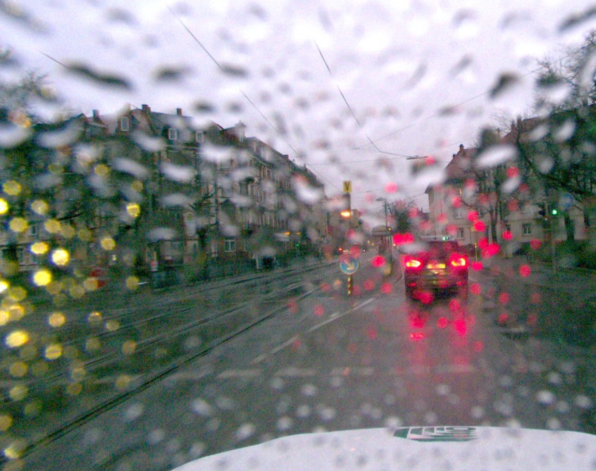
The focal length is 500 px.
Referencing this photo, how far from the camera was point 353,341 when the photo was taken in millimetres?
7936

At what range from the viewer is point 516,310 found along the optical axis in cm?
994

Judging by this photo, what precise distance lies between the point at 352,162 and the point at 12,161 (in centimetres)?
2539

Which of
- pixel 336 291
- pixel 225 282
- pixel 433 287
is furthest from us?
pixel 225 282

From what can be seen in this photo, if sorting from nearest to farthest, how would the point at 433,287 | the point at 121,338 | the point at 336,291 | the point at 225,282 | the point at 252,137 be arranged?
the point at 433,287
the point at 336,291
the point at 121,338
the point at 225,282
the point at 252,137

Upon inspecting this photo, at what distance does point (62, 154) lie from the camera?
36745 mm

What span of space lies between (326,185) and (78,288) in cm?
817

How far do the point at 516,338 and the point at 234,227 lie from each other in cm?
6580

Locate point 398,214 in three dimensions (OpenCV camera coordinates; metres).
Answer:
(3.37, -0.68, 16.25)

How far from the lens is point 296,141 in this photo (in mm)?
17315

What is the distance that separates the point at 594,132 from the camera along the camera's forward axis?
790 inches

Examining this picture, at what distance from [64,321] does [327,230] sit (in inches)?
327

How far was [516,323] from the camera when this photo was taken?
8389 millimetres

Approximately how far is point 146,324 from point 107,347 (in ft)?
4.01

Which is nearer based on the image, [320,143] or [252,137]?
[320,143]

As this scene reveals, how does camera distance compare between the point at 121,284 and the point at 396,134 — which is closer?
the point at 396,134

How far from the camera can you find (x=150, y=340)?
18001mm

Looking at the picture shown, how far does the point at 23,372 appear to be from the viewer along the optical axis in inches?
669

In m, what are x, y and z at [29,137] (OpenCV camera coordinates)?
(-13.52, -5.13, 31.33)

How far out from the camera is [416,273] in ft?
43.9

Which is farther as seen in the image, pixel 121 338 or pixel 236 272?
pixel 236 272

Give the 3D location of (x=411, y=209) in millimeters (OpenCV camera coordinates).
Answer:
(3807, -854, 16219)

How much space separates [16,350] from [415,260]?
11822mm
